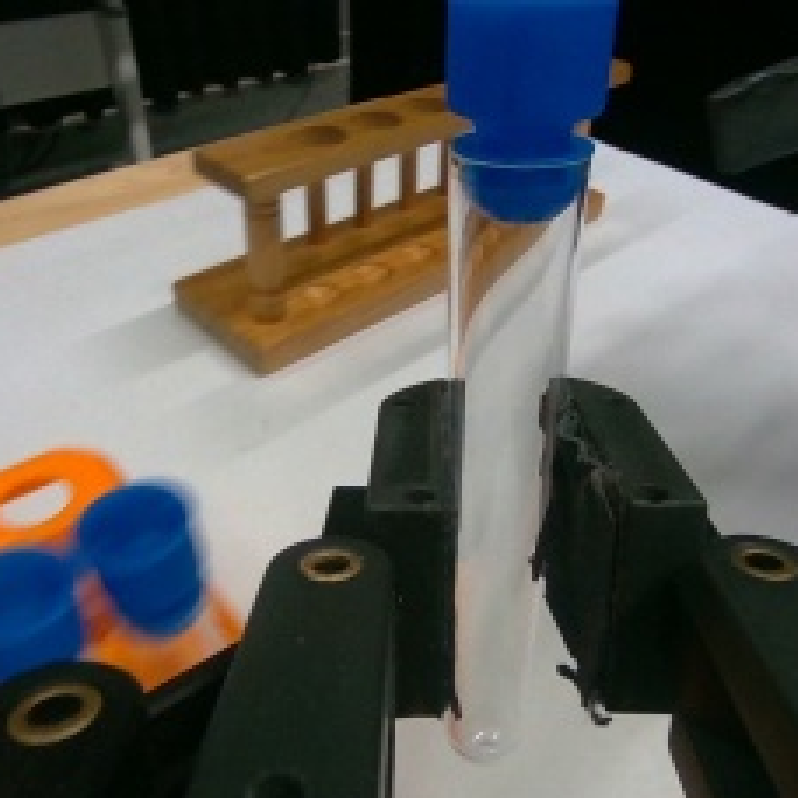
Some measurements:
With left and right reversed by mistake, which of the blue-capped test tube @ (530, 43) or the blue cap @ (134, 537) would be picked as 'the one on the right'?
the blue cap
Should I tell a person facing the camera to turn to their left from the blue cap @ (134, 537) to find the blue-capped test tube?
yes
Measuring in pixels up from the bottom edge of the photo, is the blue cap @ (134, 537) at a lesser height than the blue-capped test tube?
yes
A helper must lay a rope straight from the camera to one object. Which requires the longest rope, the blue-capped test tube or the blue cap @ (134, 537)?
the blue cap
